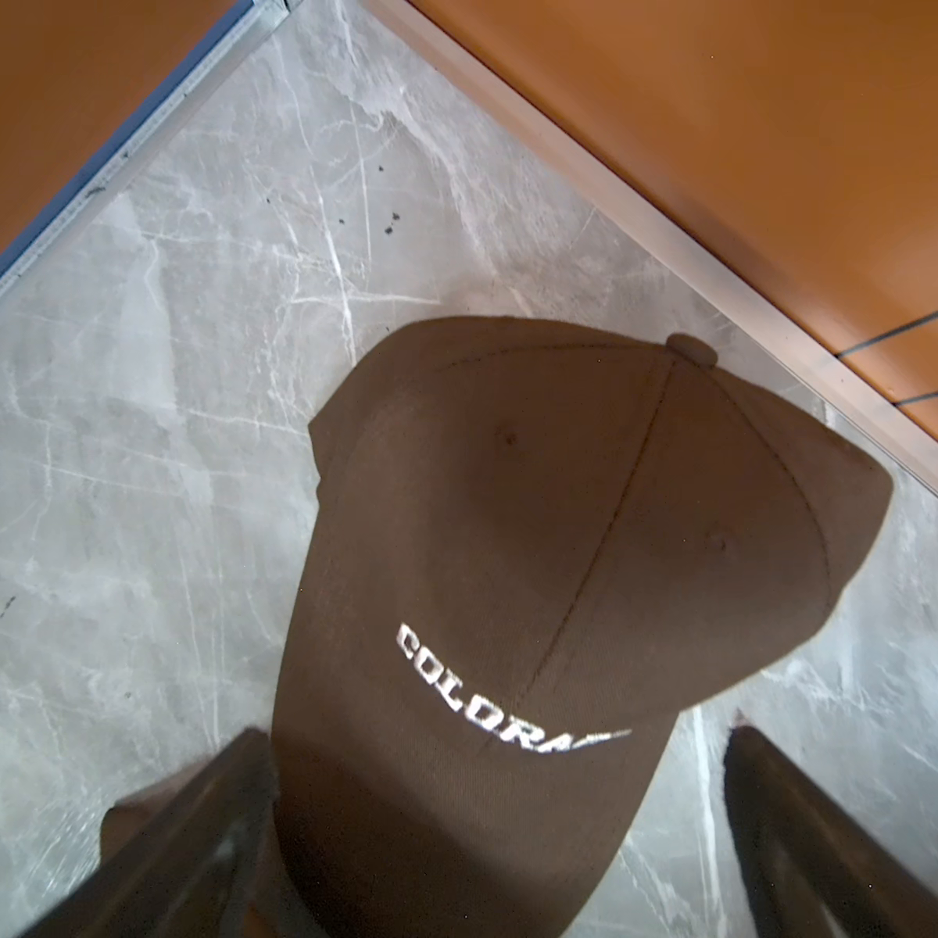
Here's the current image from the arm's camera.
Prompt: Please check if the fingers are aligned to the brown COLORADO cap @ (x=594, y=525) within 4 cm. True or false?
Response: True

Prompt: In gripper-forward terms, how far away is the brown COLORADO cap @ (x=594, y=525) from the tips?
Response: 4.7 cm

